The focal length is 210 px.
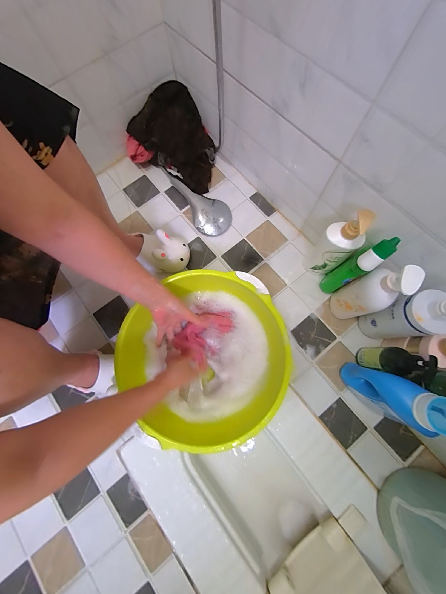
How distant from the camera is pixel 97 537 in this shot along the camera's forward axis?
1.630ft

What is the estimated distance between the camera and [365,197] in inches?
16.37

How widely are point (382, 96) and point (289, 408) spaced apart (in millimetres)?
629

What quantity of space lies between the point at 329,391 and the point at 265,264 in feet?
1.26

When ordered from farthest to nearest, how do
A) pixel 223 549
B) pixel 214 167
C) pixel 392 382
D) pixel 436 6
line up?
pixel 214 167 → pixel 223 549 → pixel 392 382 → pixel 436 6

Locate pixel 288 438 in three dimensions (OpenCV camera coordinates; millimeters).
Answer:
(166, 358, 534)

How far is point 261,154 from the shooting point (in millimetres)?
585

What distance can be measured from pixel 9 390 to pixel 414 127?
60.0 cm

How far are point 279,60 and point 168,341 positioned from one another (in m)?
0.62

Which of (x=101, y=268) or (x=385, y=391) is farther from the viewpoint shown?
(x=385, y=391)

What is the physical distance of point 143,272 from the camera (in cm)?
39.3

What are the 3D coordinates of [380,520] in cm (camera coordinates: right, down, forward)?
(35.5, 50.3, 47.7)

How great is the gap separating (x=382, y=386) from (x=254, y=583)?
524 millimetres

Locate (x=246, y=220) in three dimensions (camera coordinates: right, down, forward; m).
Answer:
(0.077, -0.244, 0.677)

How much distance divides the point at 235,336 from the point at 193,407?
203 millimetres

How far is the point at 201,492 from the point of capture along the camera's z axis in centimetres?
52.0

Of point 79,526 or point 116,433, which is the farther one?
point 79,526

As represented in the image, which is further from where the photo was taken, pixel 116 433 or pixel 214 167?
pixel 214 167

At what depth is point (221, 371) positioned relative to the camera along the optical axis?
0.53 metres

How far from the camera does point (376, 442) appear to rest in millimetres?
525

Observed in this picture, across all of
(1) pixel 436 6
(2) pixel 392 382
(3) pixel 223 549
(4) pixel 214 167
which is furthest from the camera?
(4) pixel 214 167

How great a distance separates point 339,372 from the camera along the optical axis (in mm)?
561

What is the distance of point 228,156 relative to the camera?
28.39 inches
